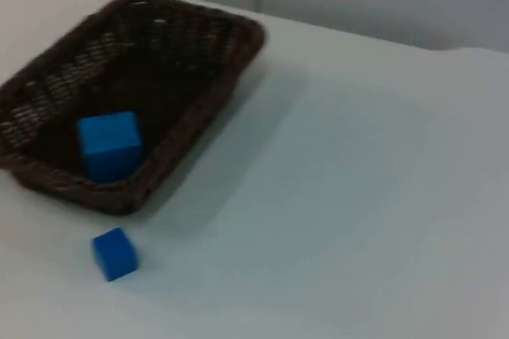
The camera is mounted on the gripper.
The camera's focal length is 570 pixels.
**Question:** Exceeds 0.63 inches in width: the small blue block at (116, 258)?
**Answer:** Yes.

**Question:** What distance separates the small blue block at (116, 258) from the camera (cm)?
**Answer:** 46.9 centimetres.

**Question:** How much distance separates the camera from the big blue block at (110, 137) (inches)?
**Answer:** 19.9 inches.

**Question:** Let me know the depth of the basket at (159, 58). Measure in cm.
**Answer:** 68.2 centimetres.

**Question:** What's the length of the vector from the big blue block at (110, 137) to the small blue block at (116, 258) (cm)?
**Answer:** 11.3 centimetres.

